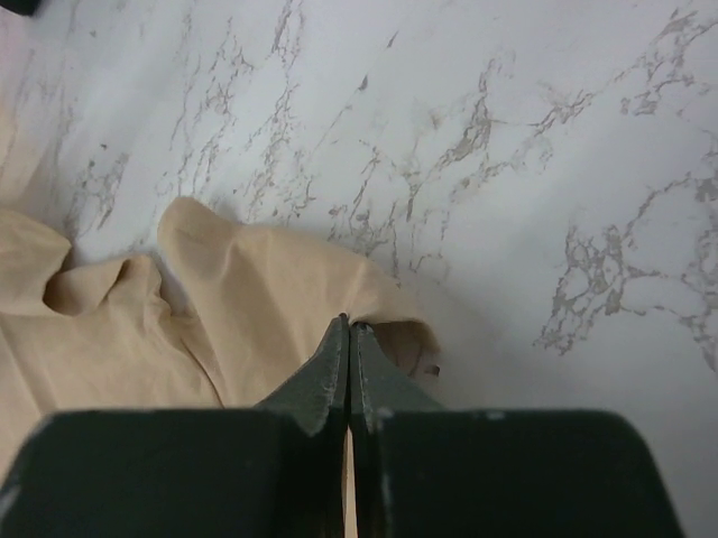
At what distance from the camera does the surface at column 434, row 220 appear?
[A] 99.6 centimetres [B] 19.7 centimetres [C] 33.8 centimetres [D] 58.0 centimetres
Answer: [B]
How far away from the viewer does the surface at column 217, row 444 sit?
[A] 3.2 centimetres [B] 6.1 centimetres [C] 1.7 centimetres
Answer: [A]
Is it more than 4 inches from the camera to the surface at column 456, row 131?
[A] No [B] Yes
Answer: [B]
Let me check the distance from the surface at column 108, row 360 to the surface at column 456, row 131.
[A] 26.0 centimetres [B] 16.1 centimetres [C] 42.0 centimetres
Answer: [A]
